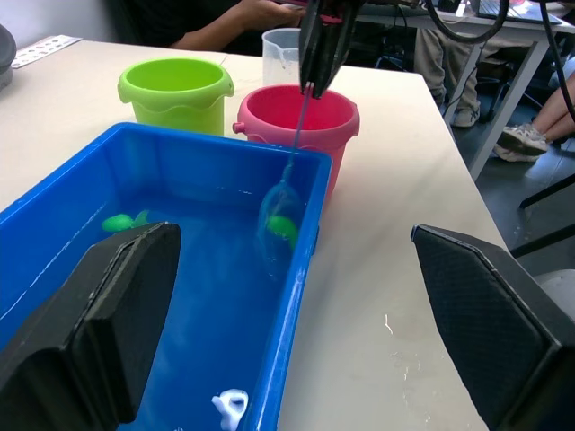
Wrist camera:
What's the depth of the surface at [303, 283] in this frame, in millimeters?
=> About 199 millimeters.
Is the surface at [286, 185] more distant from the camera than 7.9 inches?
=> Yes.
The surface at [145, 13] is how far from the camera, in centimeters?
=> About 84.2 centimeters.
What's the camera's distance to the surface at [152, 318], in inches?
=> About 2.9 inches.
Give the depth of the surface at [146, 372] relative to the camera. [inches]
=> About 2.8 inches.
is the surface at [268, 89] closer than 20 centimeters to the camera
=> No.
